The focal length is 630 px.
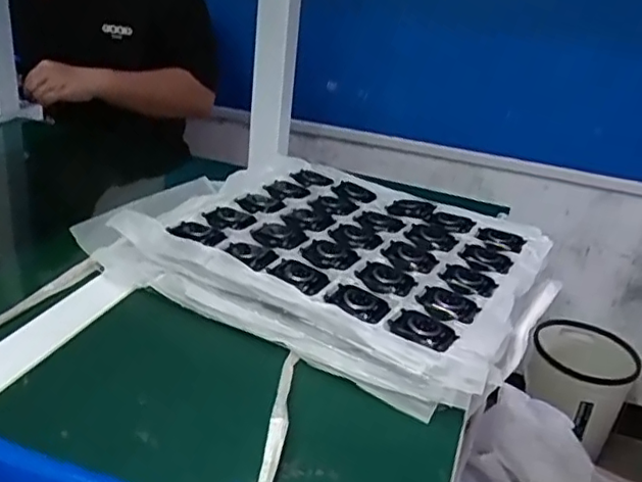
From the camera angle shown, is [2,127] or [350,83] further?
[350,83]

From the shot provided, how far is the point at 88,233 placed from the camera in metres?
0.567

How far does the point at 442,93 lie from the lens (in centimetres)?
96.9

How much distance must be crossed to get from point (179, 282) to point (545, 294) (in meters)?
0.316

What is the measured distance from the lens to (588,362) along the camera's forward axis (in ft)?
3.894

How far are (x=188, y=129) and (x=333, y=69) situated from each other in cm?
29.5

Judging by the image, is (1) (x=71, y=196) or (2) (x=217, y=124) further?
(1) (x=71, y=196)

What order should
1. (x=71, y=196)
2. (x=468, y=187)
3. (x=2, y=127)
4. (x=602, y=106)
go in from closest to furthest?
(x=602, y=106) → (x=2, y=127) → (x=468, y=187) → (x=71, y=196)

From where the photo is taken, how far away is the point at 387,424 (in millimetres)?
436

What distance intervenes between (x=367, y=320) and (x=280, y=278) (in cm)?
7.6

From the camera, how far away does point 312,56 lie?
1.221 metres

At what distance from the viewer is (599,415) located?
1.107 meters

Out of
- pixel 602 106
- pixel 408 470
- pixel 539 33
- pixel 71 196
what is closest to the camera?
pixel 408 470

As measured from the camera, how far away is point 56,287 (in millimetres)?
533

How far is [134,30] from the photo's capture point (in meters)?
1.099

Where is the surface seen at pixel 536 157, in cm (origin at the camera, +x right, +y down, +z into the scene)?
(33.9, -13.1, 99.1)

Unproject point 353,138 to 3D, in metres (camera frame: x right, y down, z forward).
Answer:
(0.056, -0.177, 1.086)

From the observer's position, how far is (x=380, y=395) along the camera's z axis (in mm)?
450

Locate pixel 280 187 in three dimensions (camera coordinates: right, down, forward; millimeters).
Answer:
(-42, -55, 650)

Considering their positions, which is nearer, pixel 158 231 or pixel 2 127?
pixel 158 231

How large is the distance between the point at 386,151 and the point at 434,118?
0.097 m

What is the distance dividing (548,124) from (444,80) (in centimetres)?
16.1

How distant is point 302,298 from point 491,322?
0.146 metres
